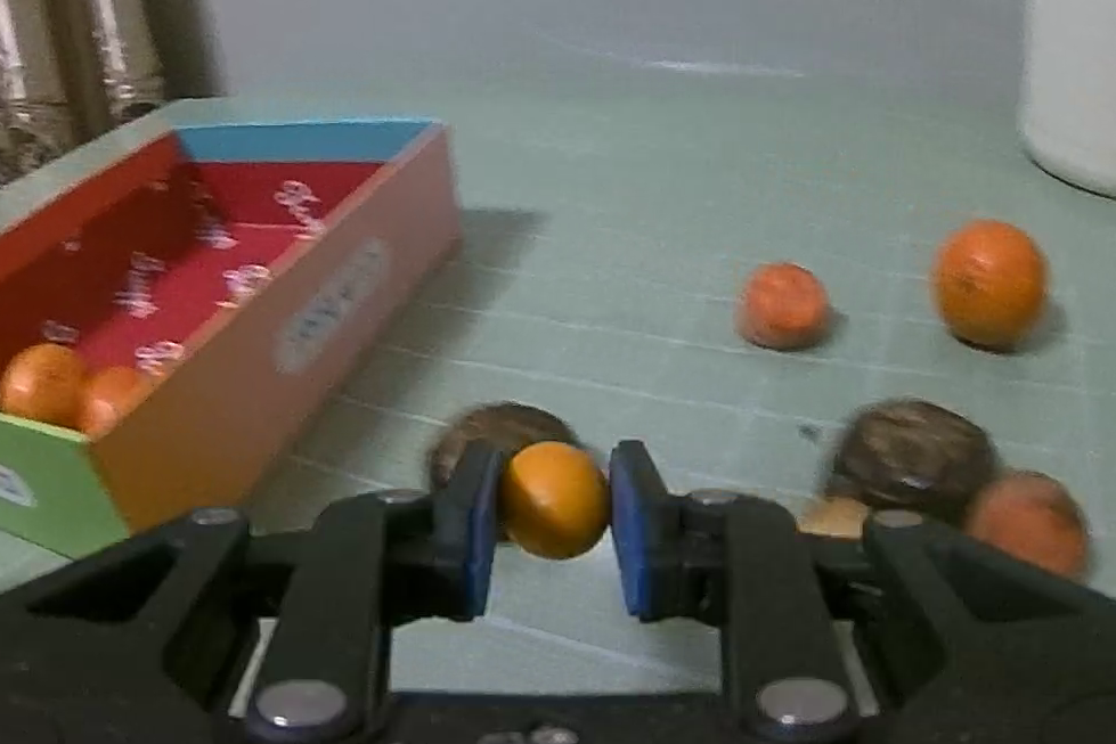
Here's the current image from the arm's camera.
Question: Which way should I push the small orange fruit @ (x=556, y=497) to get it farther from the smaller reddish fruit @ (x=784, y=304): left or right, from the camera's view?
Answer: left

Question: To centre the smaller reddish fruit @ (x=784, y=304), which direction would be productive to pan, right or left?
Answer: right

Question: To get the small orange fruit @ (x=556, y=497) sharp after focusing on the smaller reddish fruit @ (x=784, y=304), would the focus have to move closer in?
Answer: yes

Question: Does the small orange fruit @ (x=556, y=497) fall short of being as close to the camera as the smaller reddish fruit @ (x=784, y=304)?
Answer: no

